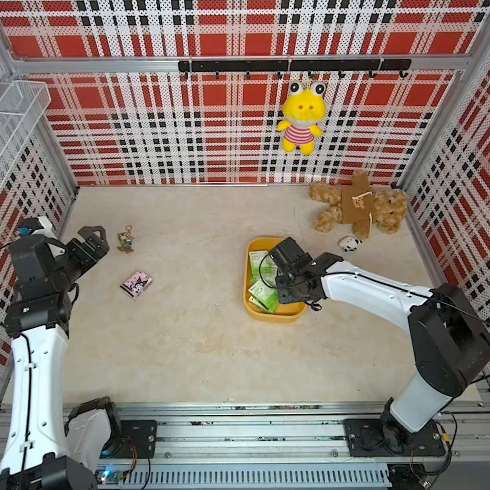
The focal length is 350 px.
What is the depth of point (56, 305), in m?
0.534
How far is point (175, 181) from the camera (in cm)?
128.6
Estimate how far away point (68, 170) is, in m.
1.216
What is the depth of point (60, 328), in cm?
52.3
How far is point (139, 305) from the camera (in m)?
0.962
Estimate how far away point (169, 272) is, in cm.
102.1
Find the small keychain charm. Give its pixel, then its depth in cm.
(126, 244), 107.5 cm
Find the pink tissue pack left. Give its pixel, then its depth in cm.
(139, 282), 97.2 cm
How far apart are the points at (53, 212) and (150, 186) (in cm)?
33.6
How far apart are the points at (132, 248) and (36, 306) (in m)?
0.544
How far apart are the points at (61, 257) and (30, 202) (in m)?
0.472
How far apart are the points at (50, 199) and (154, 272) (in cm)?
45.0
